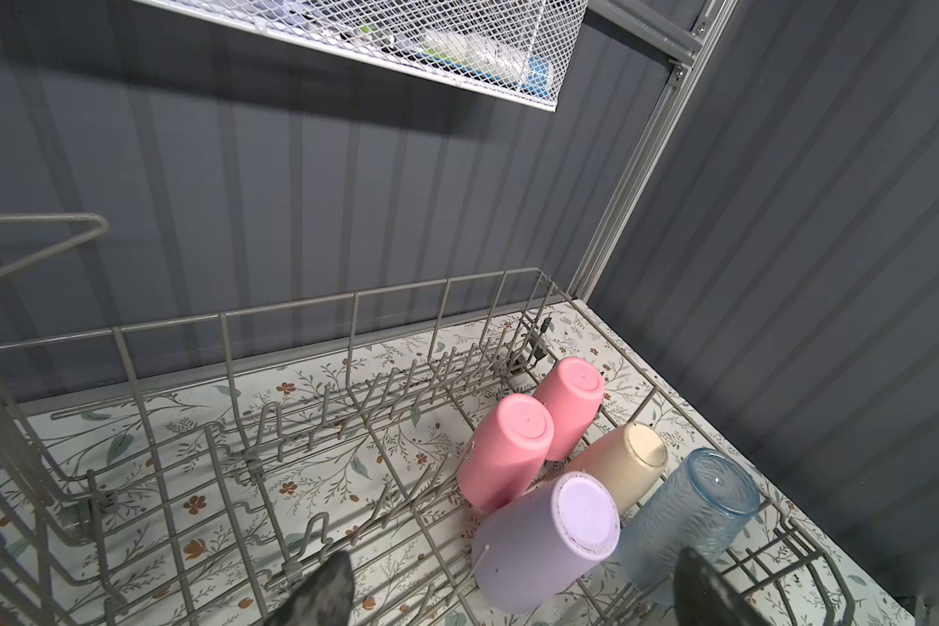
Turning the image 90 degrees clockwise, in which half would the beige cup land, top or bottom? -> bottom
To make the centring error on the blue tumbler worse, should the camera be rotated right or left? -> left
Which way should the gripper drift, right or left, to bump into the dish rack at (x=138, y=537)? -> left
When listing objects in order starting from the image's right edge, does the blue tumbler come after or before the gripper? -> before
